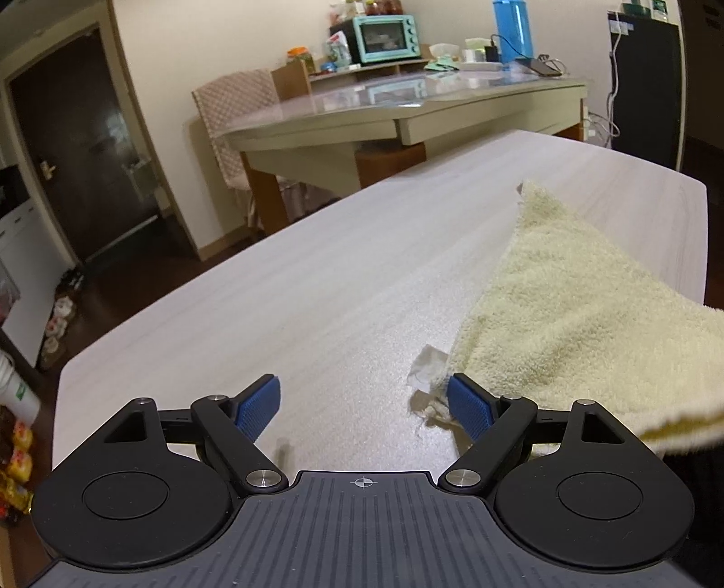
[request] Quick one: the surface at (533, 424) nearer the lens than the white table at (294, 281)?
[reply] Yep
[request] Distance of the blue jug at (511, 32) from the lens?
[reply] 81.3 centimeters
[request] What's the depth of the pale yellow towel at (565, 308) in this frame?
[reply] 19.3 centimeters
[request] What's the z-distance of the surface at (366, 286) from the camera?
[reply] 25.9 centimeters
